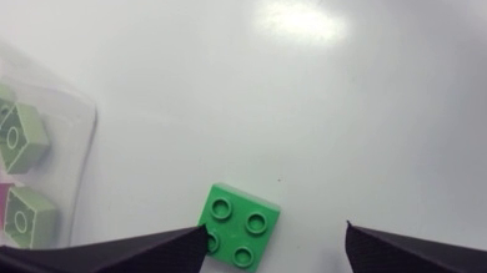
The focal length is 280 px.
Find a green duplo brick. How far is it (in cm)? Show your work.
Location: (240, 226)
Endpoints: (201, 214), (268, 241)
Apparent size = sqrt((268 - 201)^2 + (241 - 214)^2) = 72 px
Real size ≈ 3.1 cm
Distance from the camera = focal length * real size / apparent size = 280 * 3.1 / 72 = 12.1 cm
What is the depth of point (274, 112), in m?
0.140
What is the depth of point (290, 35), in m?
0.142
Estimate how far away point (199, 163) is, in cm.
13.9
